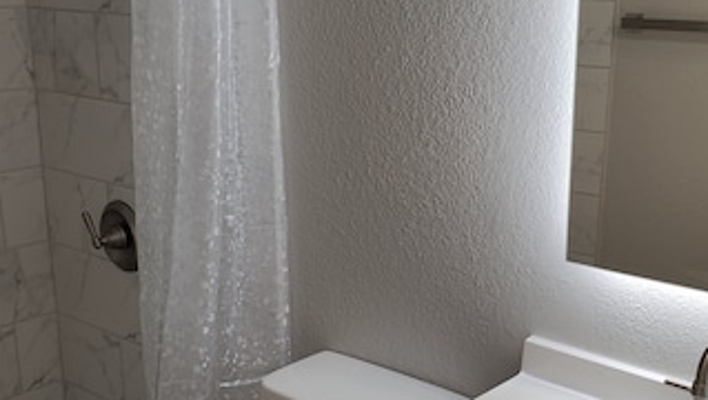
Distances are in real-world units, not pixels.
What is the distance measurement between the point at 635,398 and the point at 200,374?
2.93 ft

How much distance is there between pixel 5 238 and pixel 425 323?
1299 millimetres

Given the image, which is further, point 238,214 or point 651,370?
point 238,214

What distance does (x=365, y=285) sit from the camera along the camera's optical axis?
1841mm

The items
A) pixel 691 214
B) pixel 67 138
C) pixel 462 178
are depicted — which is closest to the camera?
pixel 691 214

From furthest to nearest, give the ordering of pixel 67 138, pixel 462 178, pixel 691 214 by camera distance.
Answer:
pixel 67 138 → pixel 462 178 → pixel 691 214

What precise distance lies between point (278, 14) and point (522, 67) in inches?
21.8

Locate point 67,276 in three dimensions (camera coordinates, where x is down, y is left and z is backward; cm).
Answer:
(21, 76, -259)

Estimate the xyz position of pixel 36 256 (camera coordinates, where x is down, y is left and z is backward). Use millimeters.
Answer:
(154, 851, -2603)

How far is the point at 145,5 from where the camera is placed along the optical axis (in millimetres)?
1904

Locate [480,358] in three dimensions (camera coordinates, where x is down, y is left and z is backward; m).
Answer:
(0.28, -0.23, -1.68)

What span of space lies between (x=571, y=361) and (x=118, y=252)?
4.00ft

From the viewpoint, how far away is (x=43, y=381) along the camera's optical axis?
2.68m

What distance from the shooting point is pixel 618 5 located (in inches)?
56.2

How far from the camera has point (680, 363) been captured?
4.63 feet

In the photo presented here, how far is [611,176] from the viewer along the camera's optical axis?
4.86ft

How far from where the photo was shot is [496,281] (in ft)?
5.36

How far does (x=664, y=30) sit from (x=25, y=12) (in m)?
1.69

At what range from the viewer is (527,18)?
1.51 metres

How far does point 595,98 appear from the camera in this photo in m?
1.47

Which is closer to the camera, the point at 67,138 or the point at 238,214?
the point at 238,214

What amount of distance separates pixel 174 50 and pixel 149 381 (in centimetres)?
69
